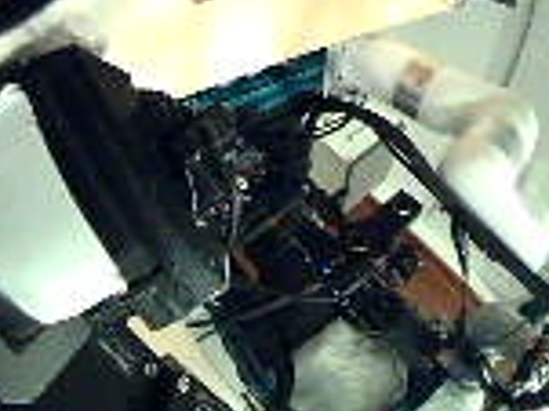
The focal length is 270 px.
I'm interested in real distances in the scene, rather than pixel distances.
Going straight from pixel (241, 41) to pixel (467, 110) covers 11.7 in.
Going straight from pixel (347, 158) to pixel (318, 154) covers 6.6 in.
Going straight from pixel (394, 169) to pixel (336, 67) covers 49.1 in.
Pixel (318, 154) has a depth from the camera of 51.8 in.
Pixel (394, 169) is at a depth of 60.0 in.
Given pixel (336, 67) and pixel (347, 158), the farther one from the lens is pixel (347, 158).
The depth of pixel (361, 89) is 16.6 in.
